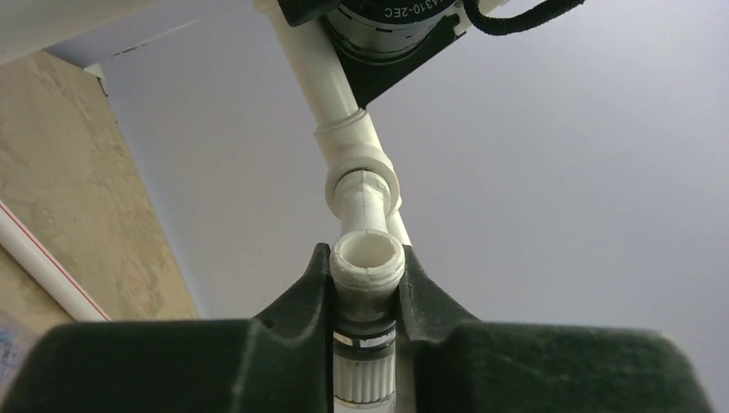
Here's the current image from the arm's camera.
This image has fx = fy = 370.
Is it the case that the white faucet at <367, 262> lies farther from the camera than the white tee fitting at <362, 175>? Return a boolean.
false
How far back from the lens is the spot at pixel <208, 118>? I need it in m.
About 0.701 m.
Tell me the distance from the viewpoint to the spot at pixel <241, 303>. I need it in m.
0.706 m, roughly.
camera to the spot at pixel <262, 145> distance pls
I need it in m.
It's roughly 0.700 m from the lens.
